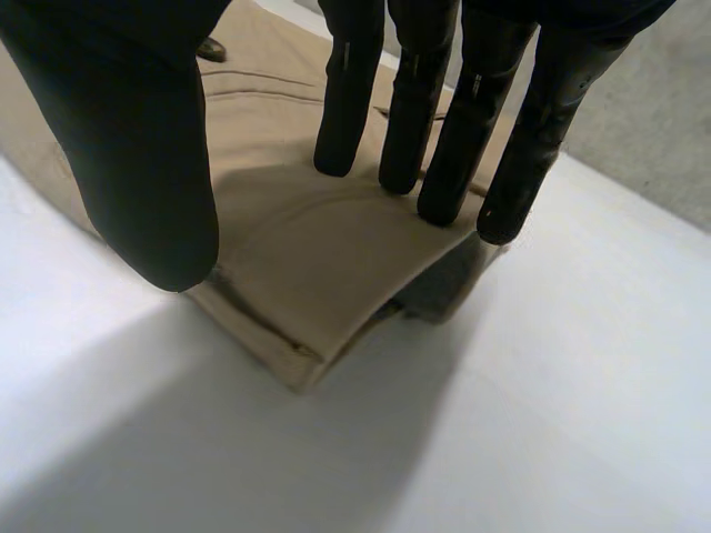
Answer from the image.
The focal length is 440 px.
Operator: From this vantage point, how far off is the surface at (666, 80)?
[A] 40 inches
[B] 21 inches
[C] 77 inches
Robot: [B]
Operator: From this vantage point, how far off is the surface at (669, 237)?
[A] 41 inches
[B] 10 inches
[C] 5 inches
[D] 20 inches
Robot: [D]
Operator: From this vantage point, how far off is the surface at (649, 193)?
[A] 36 inches
[B] 23 inches
[C] 9 inches
[D] 14 inches
Robot: [B]
